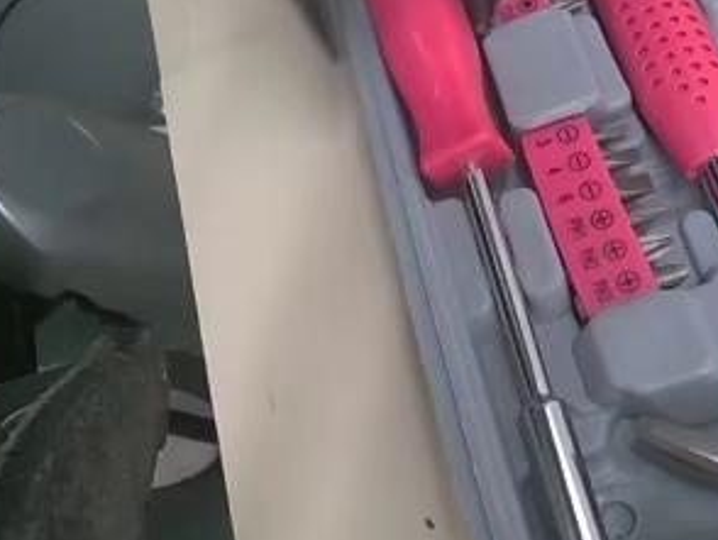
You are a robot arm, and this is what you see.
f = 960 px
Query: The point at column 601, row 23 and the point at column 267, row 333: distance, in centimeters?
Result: 11.1 centimeters
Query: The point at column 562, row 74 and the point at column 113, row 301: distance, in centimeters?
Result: 29.5 centimeters
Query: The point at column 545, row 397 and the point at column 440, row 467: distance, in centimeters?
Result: 3.1 centimeters
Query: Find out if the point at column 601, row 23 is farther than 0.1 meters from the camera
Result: yes
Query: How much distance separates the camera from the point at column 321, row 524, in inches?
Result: 8.2 inches
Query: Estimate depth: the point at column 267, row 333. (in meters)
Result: 0.232 meters
